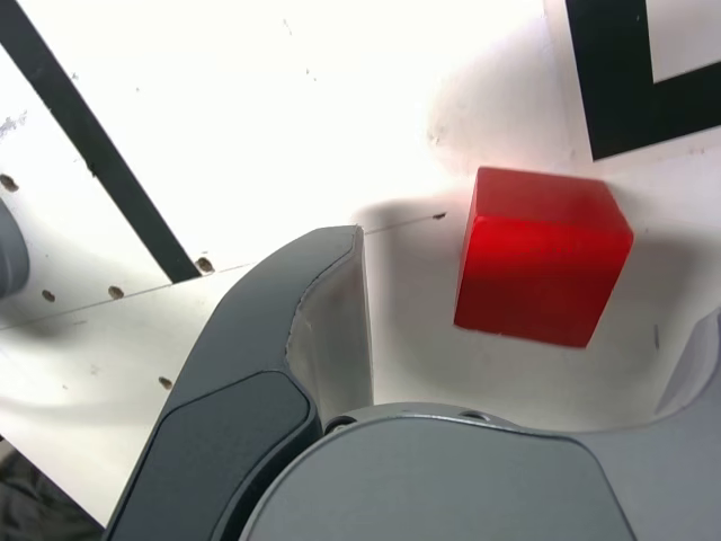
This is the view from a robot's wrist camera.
If the aim is to nudge the straight black tape strip so it ends up further from the red cube at <542, 271>, should the gripper contact the straight black tape strip on its right or left side from the camera's perspective?
[A] right
[B] left
-> [A]
If a robot asked for the item further left, in the camera's view, chose wrongly, which did it take, the red cube at <542, 271> or the straight black tape strip?
[A] the red cube
[B] the straight black tape strip
-> [A]
Is the sign of range_to(the red cube at <542, 271>) minus range_to(the straight black tape strip) positive or negative?
[A] positive
[B] negative
-> [B]
